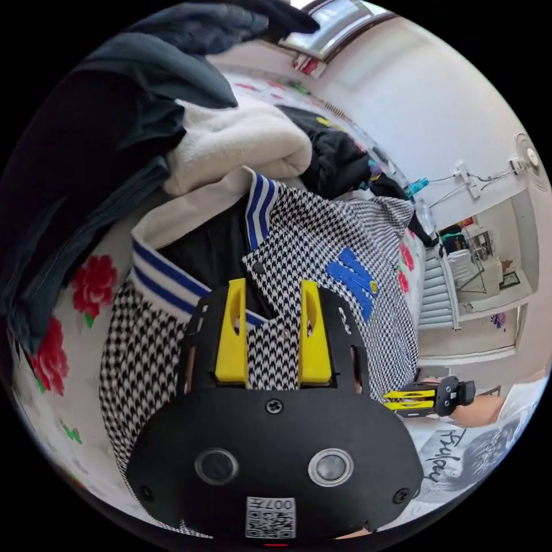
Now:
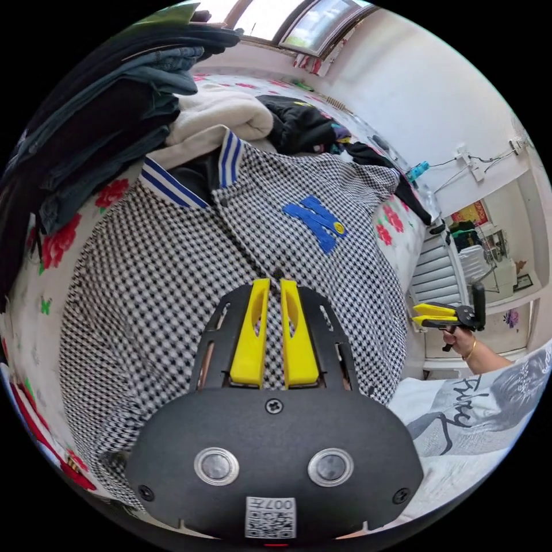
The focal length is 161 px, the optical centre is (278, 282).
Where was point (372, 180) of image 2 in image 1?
[393, 217]
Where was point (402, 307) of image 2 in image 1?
[415, 354]
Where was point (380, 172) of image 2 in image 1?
[399, 206]
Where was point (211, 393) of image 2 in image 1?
on the gripper
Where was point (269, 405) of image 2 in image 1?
on the gripper
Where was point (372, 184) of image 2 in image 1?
[393, 221]
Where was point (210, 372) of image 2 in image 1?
on the gripper
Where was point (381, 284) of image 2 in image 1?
[404, 340]
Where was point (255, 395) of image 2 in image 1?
on the gripper
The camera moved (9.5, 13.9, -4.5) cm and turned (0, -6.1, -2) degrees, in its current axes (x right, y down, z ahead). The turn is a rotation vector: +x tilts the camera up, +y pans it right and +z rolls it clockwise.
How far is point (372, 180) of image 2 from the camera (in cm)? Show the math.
Match in image 1: (393, 217)
Lens distortion: too large to triangulate
Depth ≈ 39.3 cm
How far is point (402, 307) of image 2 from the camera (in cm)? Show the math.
Match in image 1: (415, 354)
Lens distortion: too large to triangulate
Depth ≈ 32.7 cm
